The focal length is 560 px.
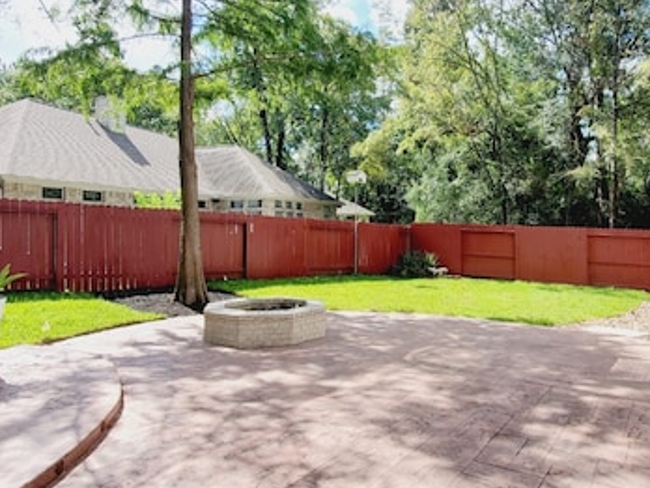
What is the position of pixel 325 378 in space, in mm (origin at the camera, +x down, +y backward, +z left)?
(1207, -5094, -29)

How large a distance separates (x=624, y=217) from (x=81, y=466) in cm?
2013

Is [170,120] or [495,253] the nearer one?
[495,253]

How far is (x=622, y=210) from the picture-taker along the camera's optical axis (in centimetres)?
1908

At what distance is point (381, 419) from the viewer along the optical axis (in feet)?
13.0

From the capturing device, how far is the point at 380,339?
689 centimetres

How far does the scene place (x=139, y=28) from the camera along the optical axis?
9593 mm

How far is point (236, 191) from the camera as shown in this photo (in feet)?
69.5

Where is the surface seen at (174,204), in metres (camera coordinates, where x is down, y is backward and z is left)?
(-1.16, -17.05, 4.28)

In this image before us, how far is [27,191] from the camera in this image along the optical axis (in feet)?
50.6

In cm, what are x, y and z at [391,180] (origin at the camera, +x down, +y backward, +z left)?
(-330, -2864, -351)

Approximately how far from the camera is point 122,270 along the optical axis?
11304 mm

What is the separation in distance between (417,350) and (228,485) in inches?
140

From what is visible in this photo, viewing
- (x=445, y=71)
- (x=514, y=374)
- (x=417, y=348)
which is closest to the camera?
(x=514, y=374)

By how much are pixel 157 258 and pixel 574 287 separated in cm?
999

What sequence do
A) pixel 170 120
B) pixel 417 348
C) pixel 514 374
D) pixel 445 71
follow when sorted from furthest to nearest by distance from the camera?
pixel 170 120, pixel 445 71, pixel 417 348, pixel 514 374

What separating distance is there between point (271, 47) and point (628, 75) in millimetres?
13047

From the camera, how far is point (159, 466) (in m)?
3.30

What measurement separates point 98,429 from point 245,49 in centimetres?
725

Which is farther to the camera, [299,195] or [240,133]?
[240,133]

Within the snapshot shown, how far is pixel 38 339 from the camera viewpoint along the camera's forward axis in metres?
6.72

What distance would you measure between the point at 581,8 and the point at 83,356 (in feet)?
58.8

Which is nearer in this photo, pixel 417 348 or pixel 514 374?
pixel 514 374
